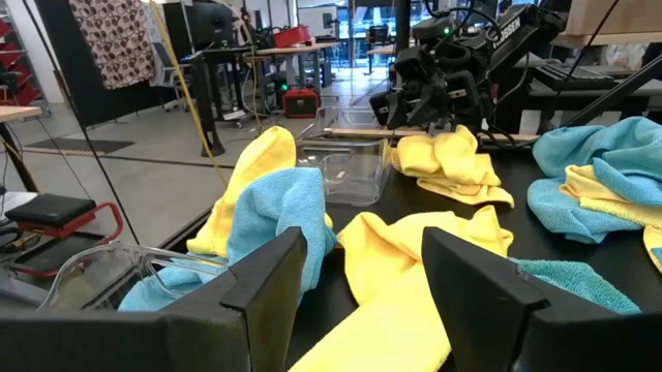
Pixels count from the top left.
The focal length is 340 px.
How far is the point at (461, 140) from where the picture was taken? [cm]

Depth: 50.7cm.

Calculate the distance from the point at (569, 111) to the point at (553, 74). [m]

Around 0.129m.

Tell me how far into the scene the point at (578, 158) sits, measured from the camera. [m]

It's about 0.514m away.

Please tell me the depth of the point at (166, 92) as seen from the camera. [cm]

About 608.5cm.

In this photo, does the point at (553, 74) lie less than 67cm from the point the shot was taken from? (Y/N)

N

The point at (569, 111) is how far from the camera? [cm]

About 98.3cm.

